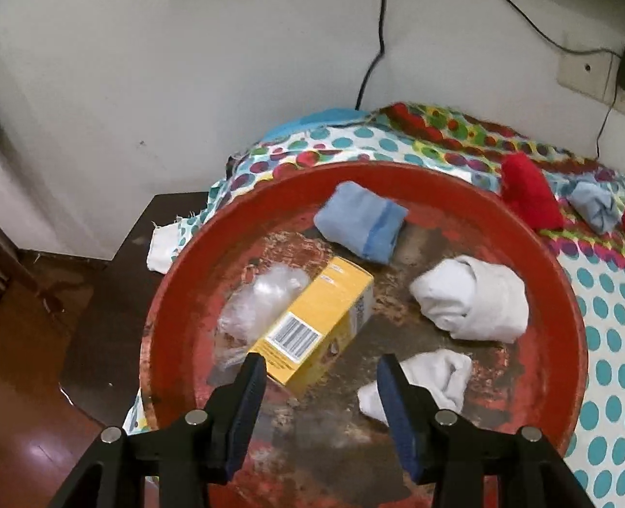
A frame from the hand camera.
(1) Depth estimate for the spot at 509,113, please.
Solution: 32.4 cm.
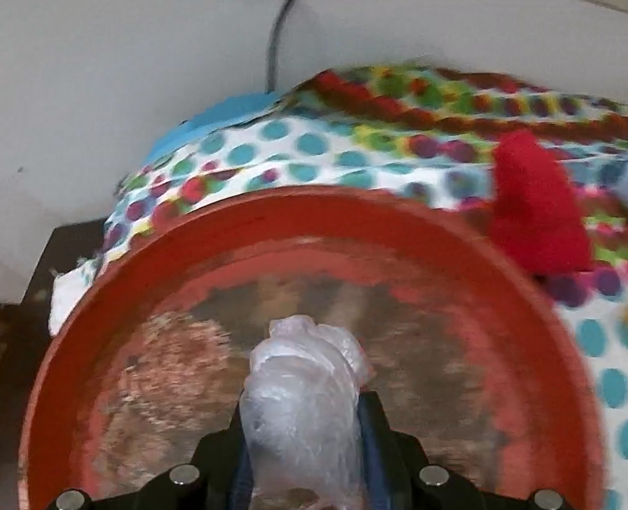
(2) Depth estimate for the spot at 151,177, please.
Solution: 31.1 cm.
